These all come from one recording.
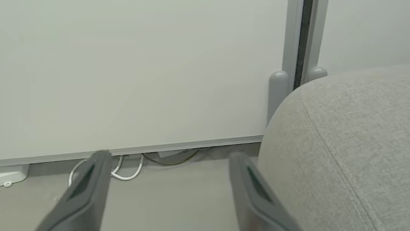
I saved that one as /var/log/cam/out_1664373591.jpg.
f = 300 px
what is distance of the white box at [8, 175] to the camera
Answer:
roughly 0.743 meters
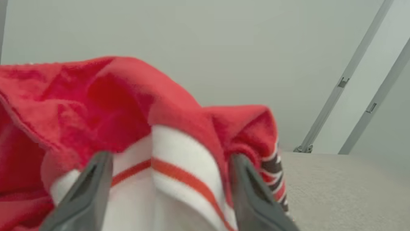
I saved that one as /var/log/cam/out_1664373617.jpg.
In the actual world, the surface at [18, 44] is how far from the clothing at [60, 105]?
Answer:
roughly 0.456 meters
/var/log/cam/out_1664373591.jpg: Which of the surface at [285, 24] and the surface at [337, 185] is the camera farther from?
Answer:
the surface at [285, 24]
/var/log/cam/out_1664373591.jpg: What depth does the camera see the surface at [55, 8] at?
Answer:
roughly 0.559 meters
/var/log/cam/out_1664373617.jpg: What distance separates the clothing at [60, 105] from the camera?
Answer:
roughly 0.108 meters
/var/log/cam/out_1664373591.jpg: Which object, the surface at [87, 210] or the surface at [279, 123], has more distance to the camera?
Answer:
the surface at [279, 123]
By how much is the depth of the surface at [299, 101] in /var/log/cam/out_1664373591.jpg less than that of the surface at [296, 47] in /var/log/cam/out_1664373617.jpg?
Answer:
0.530 meters
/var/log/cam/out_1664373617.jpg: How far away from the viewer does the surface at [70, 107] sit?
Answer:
roughly 0.110 meters
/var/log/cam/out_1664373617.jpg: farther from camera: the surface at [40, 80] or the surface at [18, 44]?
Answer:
the surface at [18, 44]
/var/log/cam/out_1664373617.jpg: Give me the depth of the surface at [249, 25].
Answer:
roughly 0.754 meters
